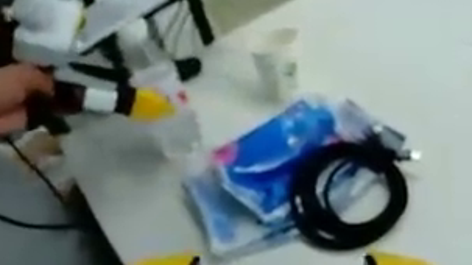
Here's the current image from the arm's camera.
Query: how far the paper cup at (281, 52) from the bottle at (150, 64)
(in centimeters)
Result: My estimate is 15.7 cm.
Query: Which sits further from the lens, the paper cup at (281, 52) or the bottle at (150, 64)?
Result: The paper cup is more distant.
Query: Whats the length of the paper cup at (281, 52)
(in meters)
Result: 0.098 m end to end.
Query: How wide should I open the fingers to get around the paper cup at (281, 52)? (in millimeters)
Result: Approximately 51 mm.
